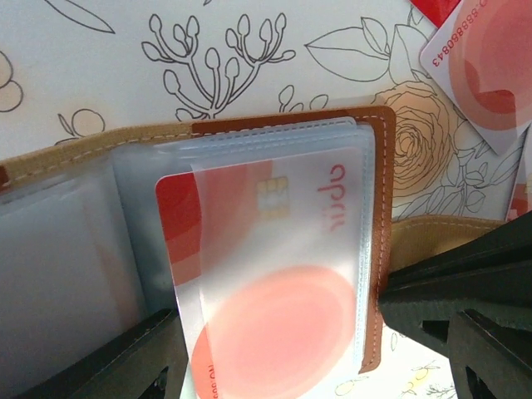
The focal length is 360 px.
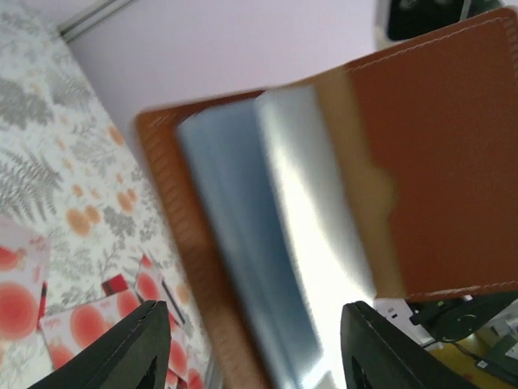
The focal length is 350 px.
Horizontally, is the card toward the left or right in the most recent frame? Left
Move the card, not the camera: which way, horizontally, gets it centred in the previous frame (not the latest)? Left
